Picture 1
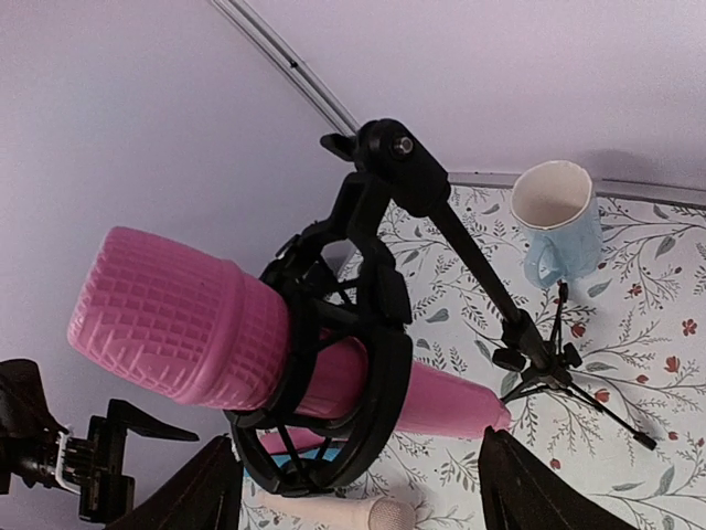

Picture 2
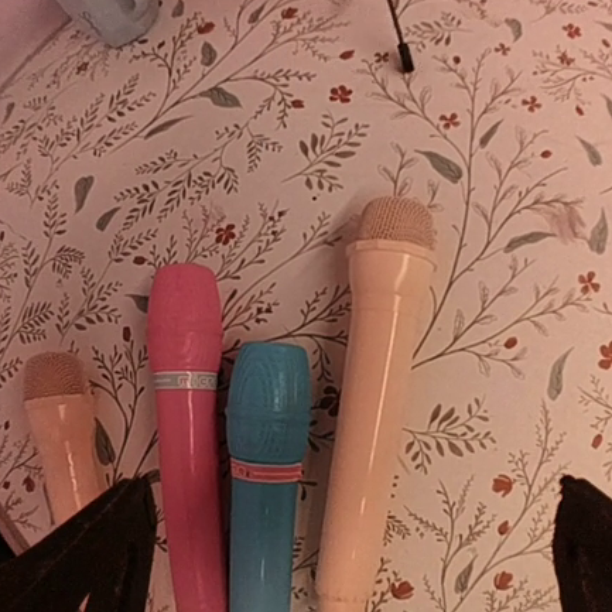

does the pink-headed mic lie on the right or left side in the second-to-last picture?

Left

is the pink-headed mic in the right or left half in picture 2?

Left

